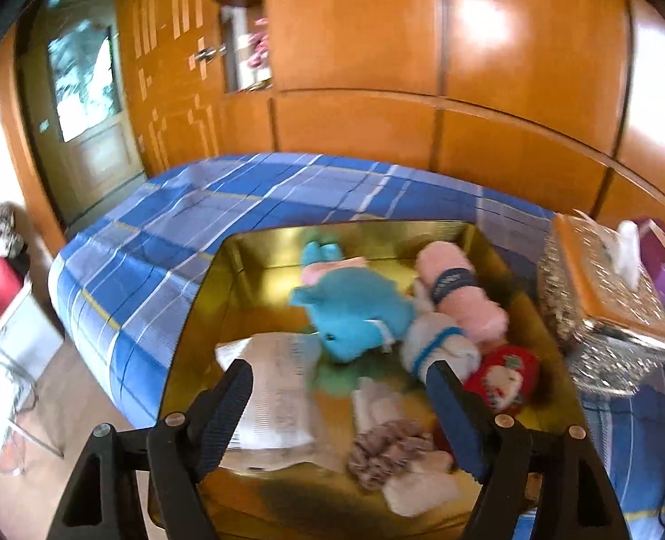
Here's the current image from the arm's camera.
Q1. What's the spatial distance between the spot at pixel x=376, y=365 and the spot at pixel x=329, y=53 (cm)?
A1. 58.5 centimetres

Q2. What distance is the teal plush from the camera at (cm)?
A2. Roughly 17.5 centimetres.

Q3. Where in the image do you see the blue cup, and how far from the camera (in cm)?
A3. I can't answer that: there isn't a blue cup in the photo.

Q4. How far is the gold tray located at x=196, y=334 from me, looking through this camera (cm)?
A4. It's about 20.5 centimetres away.

